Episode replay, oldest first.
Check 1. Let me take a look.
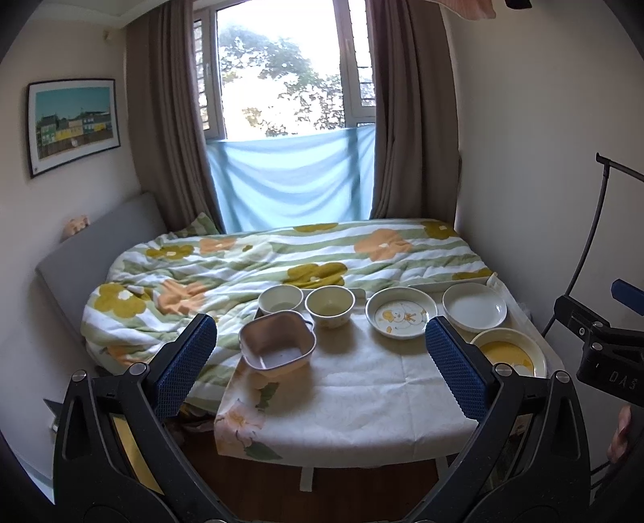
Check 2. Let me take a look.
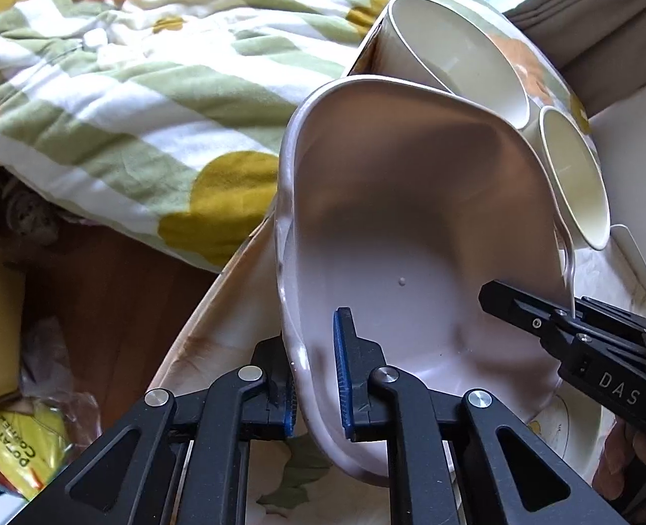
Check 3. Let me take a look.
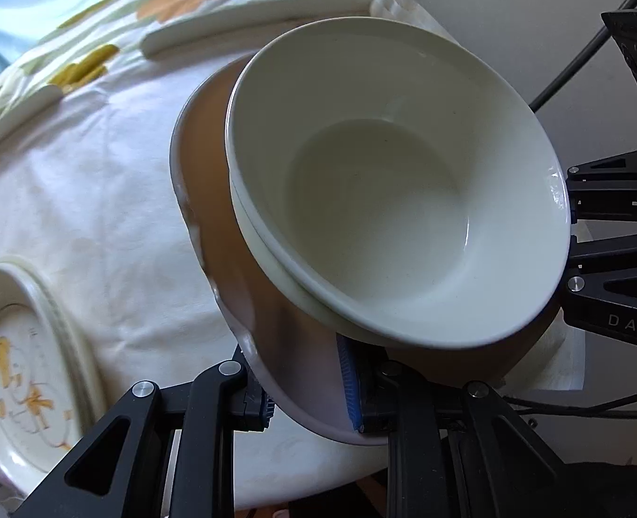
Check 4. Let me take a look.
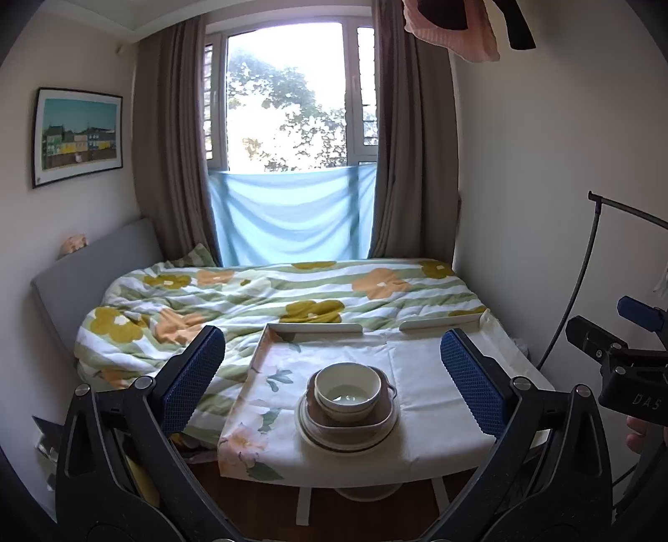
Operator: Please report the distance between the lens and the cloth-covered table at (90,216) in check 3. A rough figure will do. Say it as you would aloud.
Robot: seventeen centimetres
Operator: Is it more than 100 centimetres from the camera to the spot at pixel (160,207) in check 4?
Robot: yep
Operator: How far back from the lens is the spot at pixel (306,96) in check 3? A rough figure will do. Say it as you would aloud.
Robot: ten centimetres
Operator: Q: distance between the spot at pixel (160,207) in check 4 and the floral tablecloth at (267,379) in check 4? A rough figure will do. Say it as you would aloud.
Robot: one hundred fifty-five centimetres
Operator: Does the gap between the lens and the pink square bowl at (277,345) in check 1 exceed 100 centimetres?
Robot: nope
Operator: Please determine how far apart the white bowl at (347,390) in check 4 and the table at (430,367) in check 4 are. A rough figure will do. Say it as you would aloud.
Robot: twenty-two centimetres
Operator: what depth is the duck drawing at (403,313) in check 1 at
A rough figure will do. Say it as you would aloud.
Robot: fifty-six centimetres
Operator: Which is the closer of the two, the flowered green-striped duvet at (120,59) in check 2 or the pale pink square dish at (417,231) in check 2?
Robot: the pale pink square dish
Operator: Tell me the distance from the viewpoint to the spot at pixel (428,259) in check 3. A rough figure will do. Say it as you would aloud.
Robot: eleven centimetres
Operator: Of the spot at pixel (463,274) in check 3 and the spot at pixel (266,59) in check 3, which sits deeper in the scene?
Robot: the spot at pixel (463,274) in check 3
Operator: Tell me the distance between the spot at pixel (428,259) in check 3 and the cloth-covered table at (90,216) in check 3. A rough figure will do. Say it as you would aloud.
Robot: twenty-three centimetres
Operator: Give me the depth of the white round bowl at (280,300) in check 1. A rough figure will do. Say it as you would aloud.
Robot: sixty-two centimetres
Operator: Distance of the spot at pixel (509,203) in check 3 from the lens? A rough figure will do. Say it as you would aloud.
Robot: ten centimetres
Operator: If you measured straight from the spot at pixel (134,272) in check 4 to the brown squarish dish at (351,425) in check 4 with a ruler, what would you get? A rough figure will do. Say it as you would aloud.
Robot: one hundred thirty-eight centimetres
